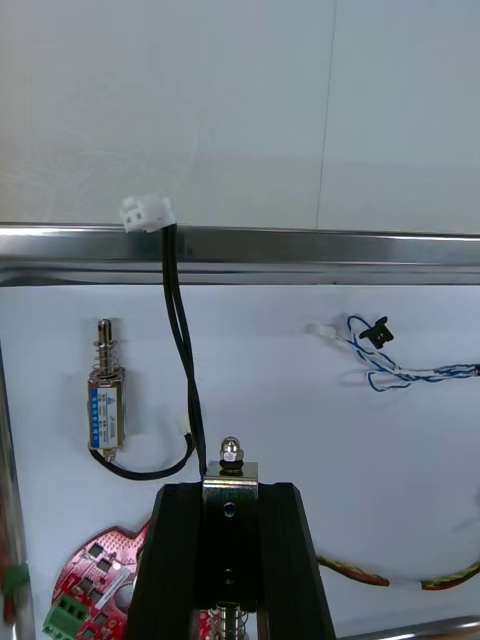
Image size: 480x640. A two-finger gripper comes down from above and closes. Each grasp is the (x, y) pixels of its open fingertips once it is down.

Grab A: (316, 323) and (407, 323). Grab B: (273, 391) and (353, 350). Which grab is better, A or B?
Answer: A

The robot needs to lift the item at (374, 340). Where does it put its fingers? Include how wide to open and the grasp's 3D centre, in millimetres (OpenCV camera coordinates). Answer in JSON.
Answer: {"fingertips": [[353, 298], [376, 357]], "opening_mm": 33, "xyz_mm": [63, 9, 185]}

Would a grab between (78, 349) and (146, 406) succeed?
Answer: No

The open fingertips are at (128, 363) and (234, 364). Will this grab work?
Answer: No

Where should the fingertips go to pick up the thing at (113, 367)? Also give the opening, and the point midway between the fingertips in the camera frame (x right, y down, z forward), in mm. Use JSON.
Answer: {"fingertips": [[64, 379], [151, 378]], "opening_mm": 35, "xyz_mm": [-51, 29, 165]}

